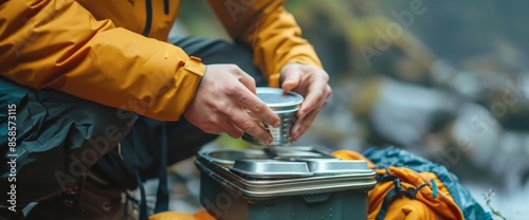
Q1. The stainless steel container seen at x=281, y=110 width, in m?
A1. 0.07

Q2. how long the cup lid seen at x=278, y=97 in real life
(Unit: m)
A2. 0.06

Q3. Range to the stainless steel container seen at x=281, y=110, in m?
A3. 1.38

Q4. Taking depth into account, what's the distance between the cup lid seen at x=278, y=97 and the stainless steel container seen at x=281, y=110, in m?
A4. 0.05

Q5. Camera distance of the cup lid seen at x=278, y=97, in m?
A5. 1.43

